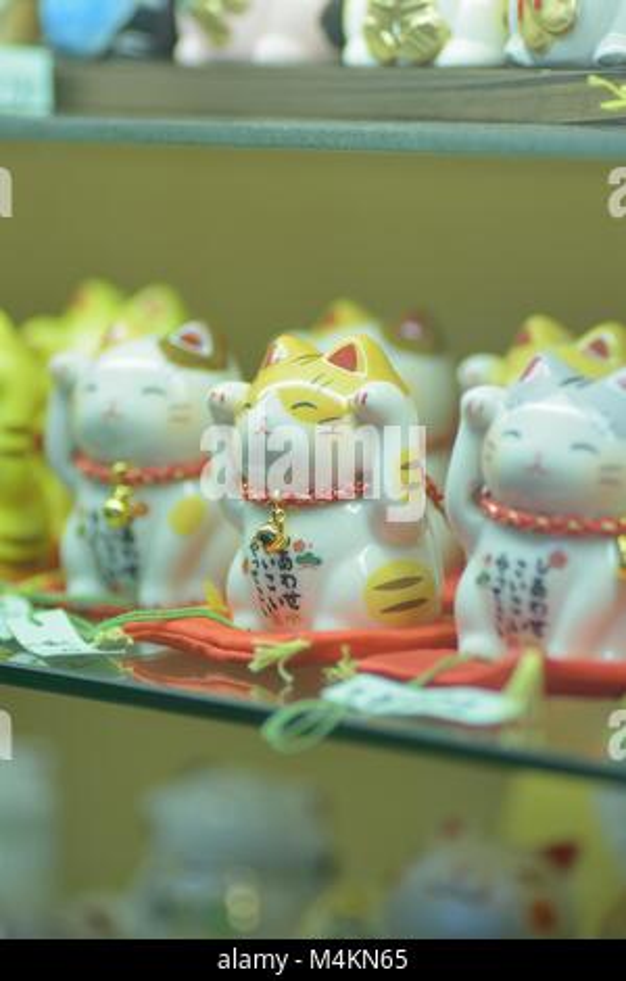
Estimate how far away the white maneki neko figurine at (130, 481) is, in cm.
101.0
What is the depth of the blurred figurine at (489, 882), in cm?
97.6
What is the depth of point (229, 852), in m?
1.049
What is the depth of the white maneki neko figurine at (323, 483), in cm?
96.4
